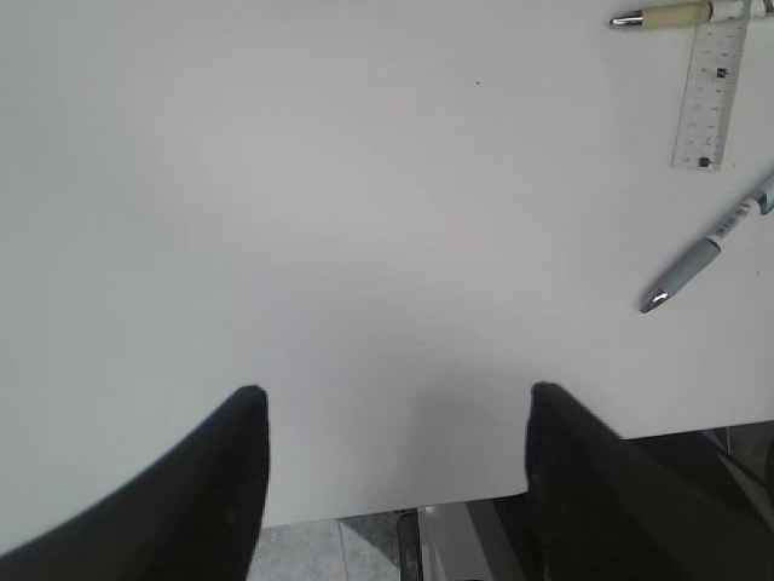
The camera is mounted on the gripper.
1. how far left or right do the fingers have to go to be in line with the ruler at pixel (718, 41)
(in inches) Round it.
I'd say 7 in right.
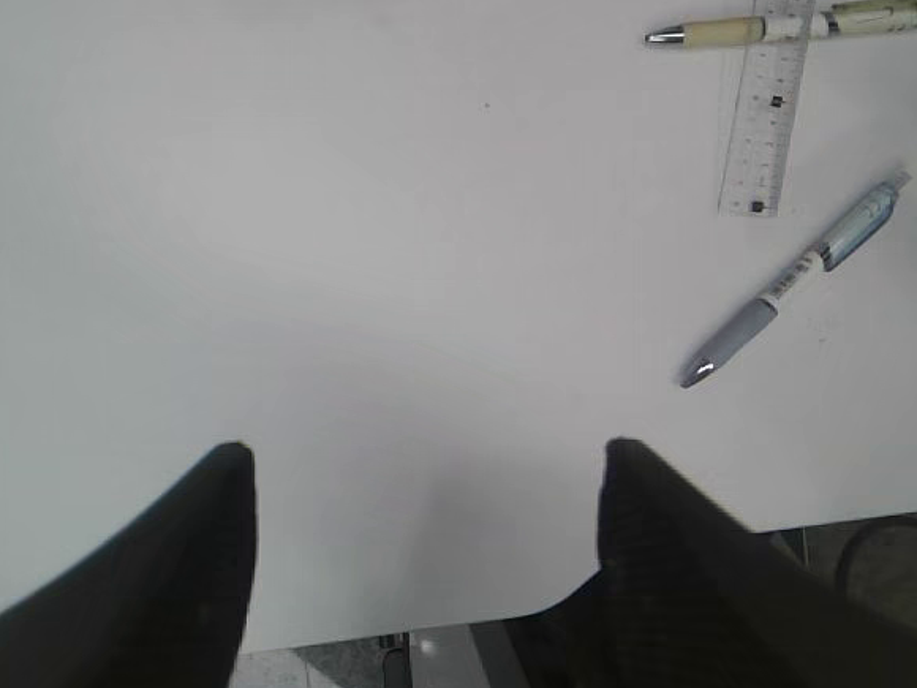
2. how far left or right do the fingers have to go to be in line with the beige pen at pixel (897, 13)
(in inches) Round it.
I'd say 9 in right.
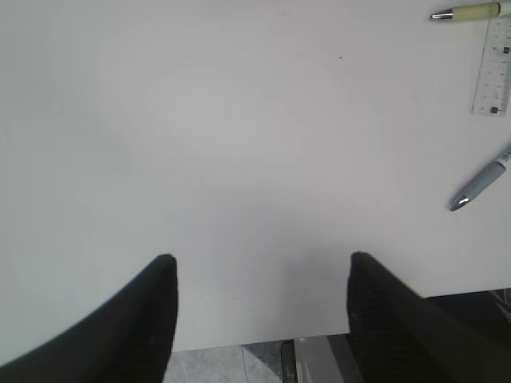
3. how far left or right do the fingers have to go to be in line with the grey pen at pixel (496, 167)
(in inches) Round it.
I'd say 8 in right.
